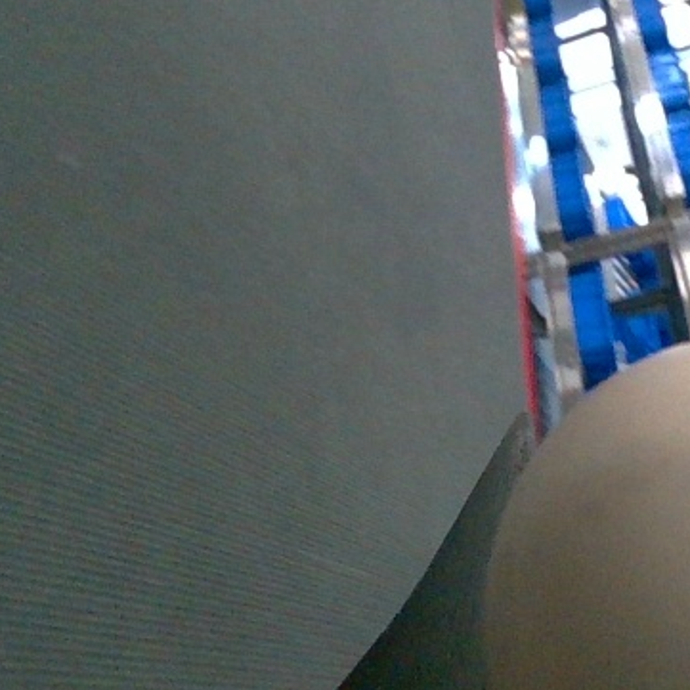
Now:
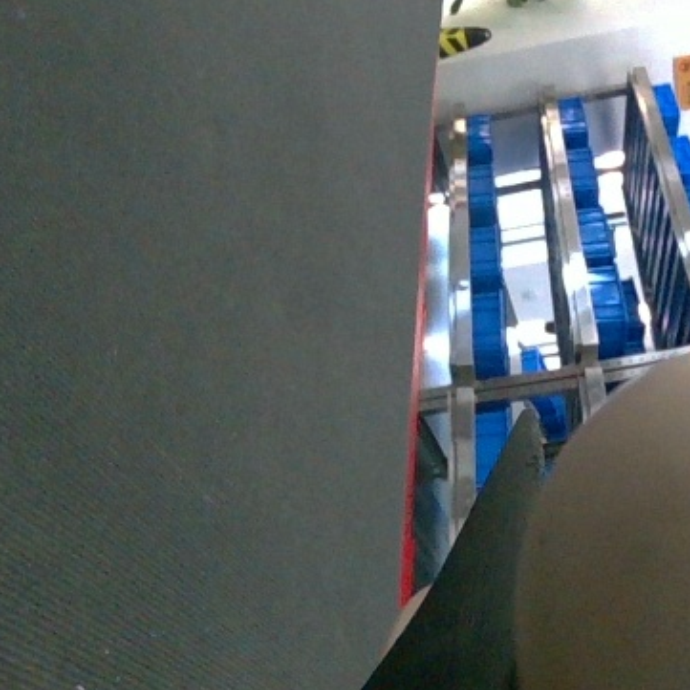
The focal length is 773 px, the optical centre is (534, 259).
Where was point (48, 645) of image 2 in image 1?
out of view
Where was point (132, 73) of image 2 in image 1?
[195, 154]
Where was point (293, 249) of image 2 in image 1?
[389, 259]
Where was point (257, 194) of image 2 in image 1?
[344, 219]
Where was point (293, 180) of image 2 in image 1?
[376, 181]
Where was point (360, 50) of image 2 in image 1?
out of view
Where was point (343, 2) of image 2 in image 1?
out of view
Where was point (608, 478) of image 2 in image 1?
on the gripper
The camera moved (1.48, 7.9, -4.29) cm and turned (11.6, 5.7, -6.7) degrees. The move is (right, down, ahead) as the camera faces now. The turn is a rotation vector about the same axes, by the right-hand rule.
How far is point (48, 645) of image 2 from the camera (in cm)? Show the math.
Same point in image 1: out of view, so can't triangulate
Depth by eye ≈ 21.9 cm
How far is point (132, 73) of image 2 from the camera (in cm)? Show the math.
Same point in image 1: (195, 154)
Lens distortion: small
Corrected for the turn = (195, 154) rotated by (-11.6, -5.7, 6.7) degrees = (110, 265)
Parallax in y = 265 - 73 = 192 px
Pixels from centre = 265 - 259 = 6 px
Depth = (focal length * move down - pixels from centre * move ahead) / parallax = (773 * 7.9 - 6 * (-4.29)) / 192 = (6106.7 - (-25.74)) / 192 = 6132.44 / 192 = 31.9 cm
